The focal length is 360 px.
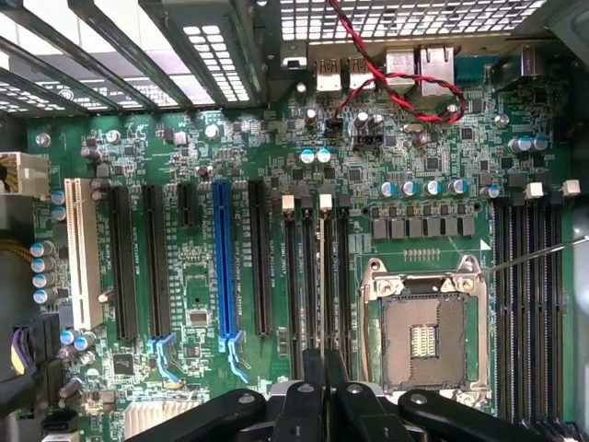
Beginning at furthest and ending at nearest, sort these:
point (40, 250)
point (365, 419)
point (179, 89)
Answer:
point (40, 250) > point (179, 89) > point (365, 419)

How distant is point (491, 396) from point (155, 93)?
0.261 m

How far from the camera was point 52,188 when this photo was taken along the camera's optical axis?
21.5cm

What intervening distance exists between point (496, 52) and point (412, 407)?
0.619 feet

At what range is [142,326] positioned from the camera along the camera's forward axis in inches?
8.58

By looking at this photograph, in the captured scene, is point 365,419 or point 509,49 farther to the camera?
point 509,49

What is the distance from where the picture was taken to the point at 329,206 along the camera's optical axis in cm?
19.5

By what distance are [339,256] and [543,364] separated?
13.9 cm

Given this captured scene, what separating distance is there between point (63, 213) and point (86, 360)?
0.089m

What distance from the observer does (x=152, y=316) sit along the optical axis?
0.700 ft

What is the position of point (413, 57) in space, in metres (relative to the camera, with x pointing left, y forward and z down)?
(-0.061, 0.184, -0.086)

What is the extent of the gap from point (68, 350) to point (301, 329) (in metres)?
0.136

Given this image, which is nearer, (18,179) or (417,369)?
(18,179)

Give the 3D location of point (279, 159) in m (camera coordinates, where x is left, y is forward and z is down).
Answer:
(0.009, 0.214, -0.039)

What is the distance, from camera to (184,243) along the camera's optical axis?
21.7 cm

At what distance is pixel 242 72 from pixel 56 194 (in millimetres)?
134

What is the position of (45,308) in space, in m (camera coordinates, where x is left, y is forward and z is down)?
(0.150, 0.217, 0.050)

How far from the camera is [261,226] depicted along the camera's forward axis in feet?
0.685

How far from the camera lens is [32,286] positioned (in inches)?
8.55

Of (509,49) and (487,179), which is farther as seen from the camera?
(487,179)

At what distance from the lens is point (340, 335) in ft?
0.712

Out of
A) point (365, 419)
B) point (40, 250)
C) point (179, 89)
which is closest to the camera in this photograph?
point (365, 419)

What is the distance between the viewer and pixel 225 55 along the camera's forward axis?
14.1 centimetres
